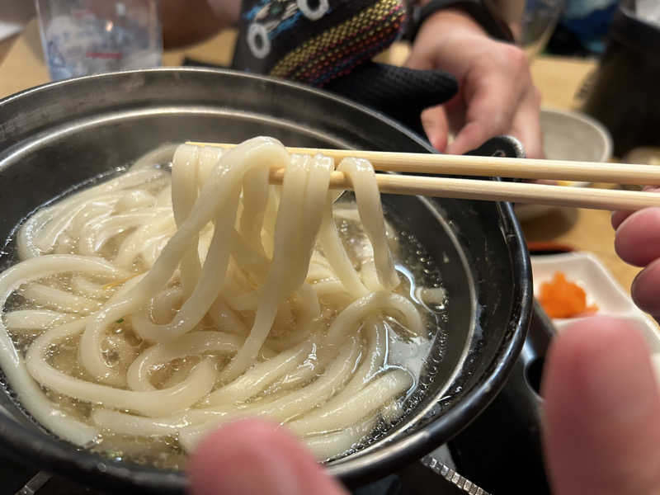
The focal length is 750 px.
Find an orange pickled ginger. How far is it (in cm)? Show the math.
Location: (563, 298)
Endpoints: (540, 287), (595, 312)
Span in pixels = sqrt((595 - 540)^2 + (312 - 287)^2) = 60 px
Physical span: about 4.0 cm
Depth = focal length * physical span / span in pixels = 750 * 4.0 / 60 = 50.0 cm
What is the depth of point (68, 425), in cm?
33.2
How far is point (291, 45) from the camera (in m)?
0.479
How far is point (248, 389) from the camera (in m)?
0.353
